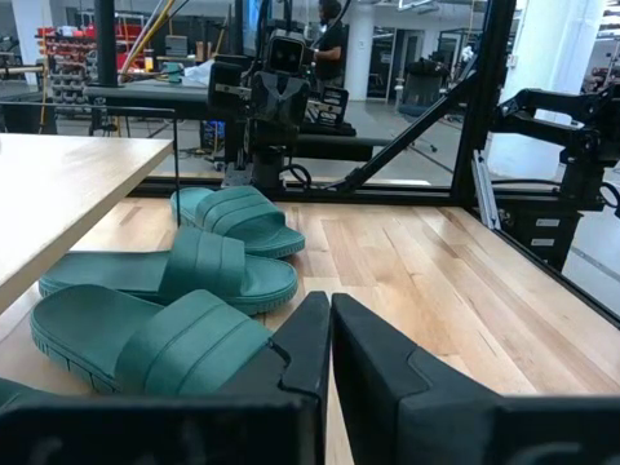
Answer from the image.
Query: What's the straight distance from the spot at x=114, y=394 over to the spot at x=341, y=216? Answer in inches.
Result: 19
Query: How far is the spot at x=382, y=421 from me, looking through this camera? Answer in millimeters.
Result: 65
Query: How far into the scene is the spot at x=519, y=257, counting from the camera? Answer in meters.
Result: 0.61
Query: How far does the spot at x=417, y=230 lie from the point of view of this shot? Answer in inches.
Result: 27
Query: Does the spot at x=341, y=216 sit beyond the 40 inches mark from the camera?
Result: No.
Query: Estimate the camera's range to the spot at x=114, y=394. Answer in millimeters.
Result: 287
